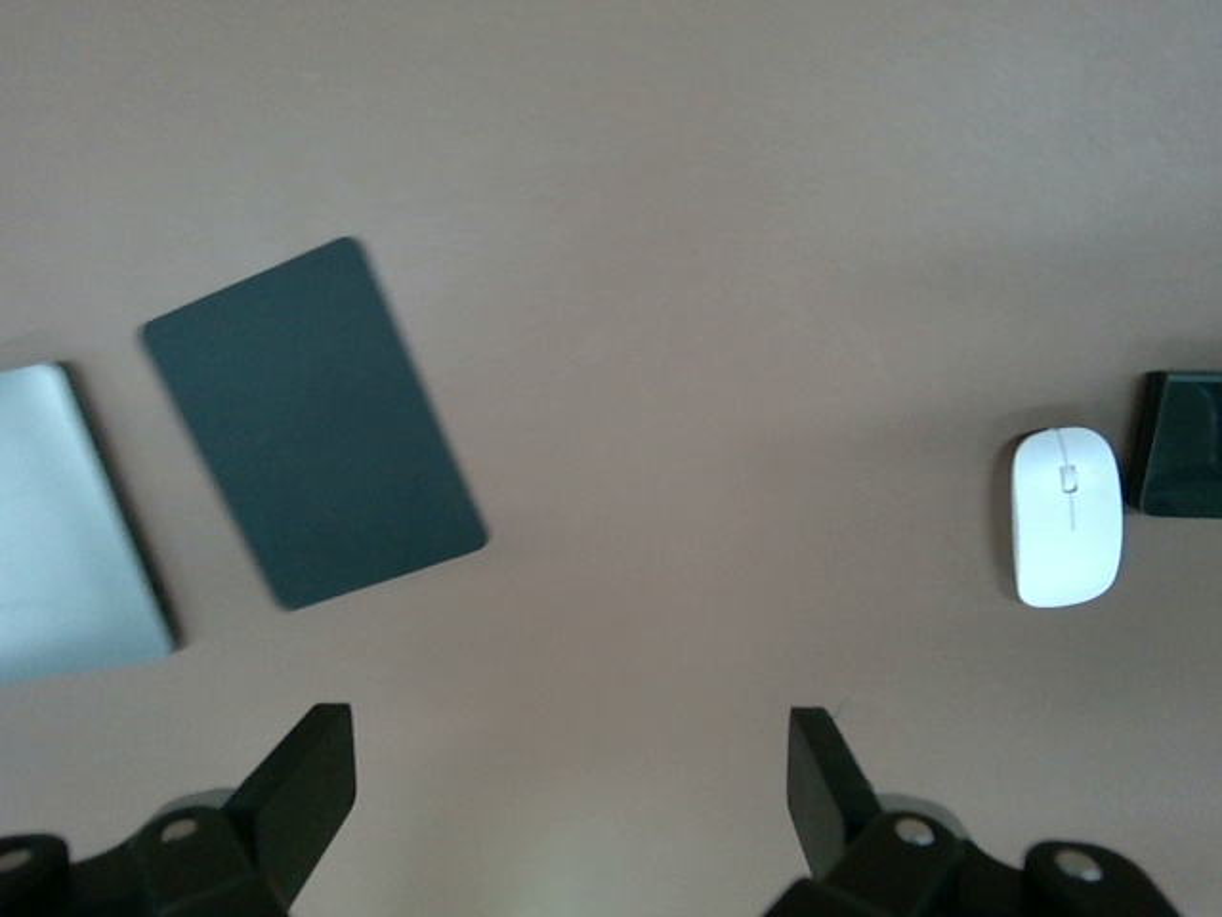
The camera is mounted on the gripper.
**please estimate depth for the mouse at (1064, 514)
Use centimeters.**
It's about 42 centimeters away.

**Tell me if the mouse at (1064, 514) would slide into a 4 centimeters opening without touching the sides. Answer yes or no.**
no

